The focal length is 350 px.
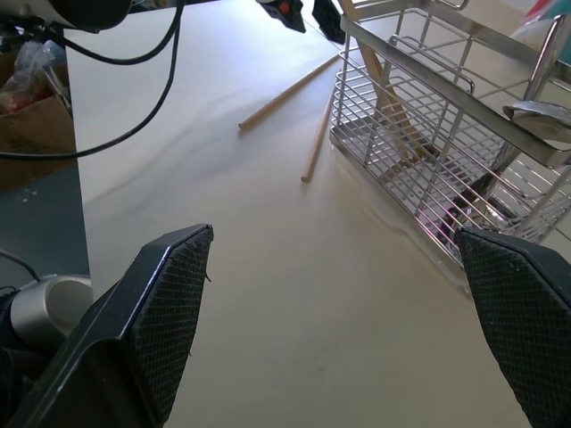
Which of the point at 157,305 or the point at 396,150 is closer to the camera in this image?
the point at 157,305

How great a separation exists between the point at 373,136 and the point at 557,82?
0.144 m

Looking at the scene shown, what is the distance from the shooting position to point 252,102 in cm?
45.7

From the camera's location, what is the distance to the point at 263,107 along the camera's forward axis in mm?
445

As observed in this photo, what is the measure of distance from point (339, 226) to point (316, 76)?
0.272 metres

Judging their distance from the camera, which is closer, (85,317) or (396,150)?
(85,317)

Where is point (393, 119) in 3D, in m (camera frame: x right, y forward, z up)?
(0.107, 0.330, 0.089)

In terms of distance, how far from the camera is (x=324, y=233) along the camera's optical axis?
1.053ft

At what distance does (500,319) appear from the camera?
0.259 feet

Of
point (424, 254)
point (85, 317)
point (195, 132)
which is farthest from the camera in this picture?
point (195, 132)

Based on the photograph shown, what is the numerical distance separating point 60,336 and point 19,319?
0.045 metres

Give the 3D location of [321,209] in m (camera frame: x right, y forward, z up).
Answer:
(0.040, 0.340, 0.004)

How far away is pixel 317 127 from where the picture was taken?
42.6 centimetres

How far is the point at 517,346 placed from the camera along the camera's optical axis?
7.3 cm

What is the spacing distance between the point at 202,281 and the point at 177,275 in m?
0.021

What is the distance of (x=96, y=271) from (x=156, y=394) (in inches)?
10.58

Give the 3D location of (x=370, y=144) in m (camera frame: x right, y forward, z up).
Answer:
(0.088, 0.343, 0.068)

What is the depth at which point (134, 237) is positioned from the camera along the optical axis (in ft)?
1.046

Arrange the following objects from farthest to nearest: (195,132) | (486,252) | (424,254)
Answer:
(195,132)
(424,254)
(486,252)

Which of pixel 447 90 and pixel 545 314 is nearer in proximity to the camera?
pixel 545 314

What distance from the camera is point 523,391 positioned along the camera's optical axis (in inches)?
2.82

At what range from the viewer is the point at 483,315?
88mm

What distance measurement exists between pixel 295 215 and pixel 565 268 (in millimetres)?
270
